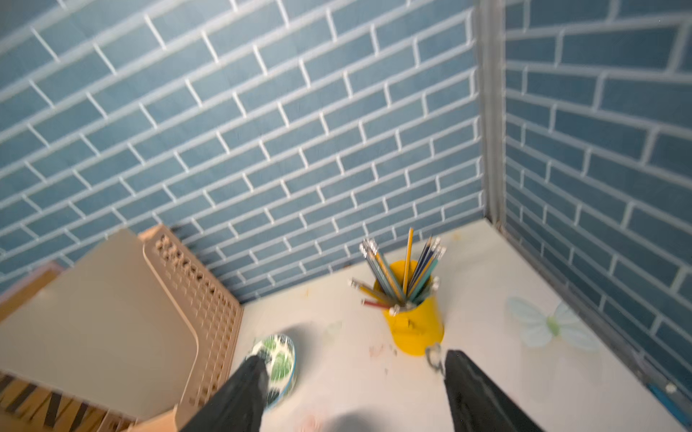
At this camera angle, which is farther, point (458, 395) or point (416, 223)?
point (416, 223)

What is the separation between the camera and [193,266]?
0.535 m

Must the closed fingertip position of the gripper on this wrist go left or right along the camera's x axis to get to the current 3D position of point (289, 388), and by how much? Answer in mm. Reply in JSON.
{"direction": "left", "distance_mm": 106}

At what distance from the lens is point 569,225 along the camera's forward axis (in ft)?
1.283

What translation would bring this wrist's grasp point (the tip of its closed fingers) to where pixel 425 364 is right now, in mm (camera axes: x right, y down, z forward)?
(122, 161, 296)

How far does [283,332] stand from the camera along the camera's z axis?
1.776 ft

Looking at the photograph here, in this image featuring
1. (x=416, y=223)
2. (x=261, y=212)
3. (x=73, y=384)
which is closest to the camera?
(x=73, y=384)

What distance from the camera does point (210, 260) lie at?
23.34 inches

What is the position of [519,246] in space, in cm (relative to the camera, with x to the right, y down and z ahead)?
(38.3, 4.7, 54.5)

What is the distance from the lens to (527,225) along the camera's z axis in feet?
1.638

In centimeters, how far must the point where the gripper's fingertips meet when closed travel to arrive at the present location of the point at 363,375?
36.8

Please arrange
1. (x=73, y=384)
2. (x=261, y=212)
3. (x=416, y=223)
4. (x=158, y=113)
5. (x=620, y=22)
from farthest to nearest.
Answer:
(x=416, y=223), (x=261, y=212), (x=158, y=113), (x=73, y=384), (x=620, y=22)

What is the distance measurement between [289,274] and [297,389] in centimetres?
26.2

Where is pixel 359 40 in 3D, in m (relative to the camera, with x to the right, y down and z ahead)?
(0.016, -0.276, 0.392)

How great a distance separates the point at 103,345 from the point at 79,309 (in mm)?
63

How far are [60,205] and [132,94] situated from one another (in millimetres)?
286

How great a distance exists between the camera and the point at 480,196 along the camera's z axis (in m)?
0.570

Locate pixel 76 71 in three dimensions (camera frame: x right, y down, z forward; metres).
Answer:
(-0.435, -0.227, 0.388)

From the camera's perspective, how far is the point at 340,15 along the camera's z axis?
0.374 m

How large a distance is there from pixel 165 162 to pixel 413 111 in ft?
1.599

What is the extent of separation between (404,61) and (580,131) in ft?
0.887

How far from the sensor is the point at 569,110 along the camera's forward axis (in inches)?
12.75

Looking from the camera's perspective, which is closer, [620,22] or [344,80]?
[620,22]

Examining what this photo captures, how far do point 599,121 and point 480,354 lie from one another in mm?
329

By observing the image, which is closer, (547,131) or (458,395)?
(458,395)

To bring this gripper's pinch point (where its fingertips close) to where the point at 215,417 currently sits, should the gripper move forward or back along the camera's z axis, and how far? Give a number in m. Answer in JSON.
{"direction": "back", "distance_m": 0.032}

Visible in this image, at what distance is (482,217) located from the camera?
60.0cm
